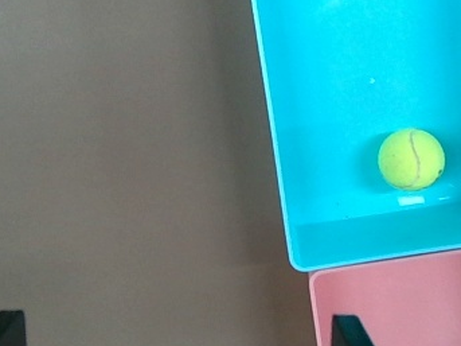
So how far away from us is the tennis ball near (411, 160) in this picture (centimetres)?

51.6 cm.

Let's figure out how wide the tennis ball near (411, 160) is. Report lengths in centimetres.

6.4 cm.

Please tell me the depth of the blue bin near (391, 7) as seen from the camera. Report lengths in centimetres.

55.4 cm.

